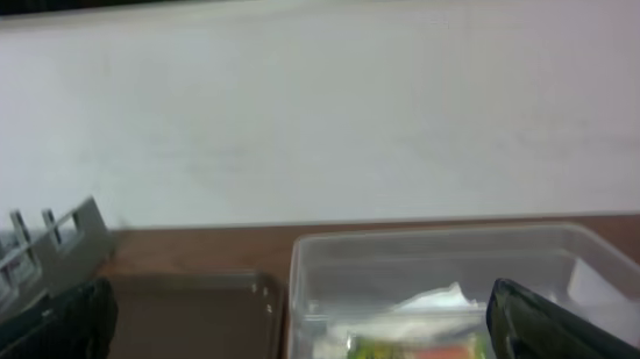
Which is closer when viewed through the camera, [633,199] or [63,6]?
[63,6]

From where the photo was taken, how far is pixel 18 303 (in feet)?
1.38

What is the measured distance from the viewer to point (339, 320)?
443 millimetres

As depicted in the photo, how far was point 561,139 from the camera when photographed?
2.017ft

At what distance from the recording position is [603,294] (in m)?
0.40

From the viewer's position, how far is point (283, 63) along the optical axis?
0.58m

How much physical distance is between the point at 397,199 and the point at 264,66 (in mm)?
310

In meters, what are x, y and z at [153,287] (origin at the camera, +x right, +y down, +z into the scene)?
(-0.232, 0.151, 0.513)

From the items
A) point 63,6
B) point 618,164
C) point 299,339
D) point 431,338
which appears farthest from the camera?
point 618,164

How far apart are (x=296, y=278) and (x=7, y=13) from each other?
62.6 centimetres

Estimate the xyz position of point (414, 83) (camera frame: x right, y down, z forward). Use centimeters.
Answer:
(14.5, -14.8, 58.5)

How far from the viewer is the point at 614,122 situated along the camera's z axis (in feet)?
1.98

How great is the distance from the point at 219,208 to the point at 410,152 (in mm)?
341

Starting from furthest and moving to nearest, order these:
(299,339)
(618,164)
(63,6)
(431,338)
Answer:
1. (618,164)
2. (63,6)
3. (299,339)
4. (431,338)

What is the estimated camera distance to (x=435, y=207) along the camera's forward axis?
2.156 feet

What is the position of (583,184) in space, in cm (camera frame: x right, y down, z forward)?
(43.0, 0.7, 64.0)

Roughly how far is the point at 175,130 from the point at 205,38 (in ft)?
0.52

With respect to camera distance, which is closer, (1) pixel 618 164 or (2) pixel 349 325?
(2) pixel 349 325

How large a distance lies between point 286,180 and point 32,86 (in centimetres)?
45.0

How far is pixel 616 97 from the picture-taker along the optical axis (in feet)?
1.94

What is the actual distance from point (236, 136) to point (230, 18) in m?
0.18

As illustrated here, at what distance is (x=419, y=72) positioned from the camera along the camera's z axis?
0.58 metres

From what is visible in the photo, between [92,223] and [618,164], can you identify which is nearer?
[92,223]
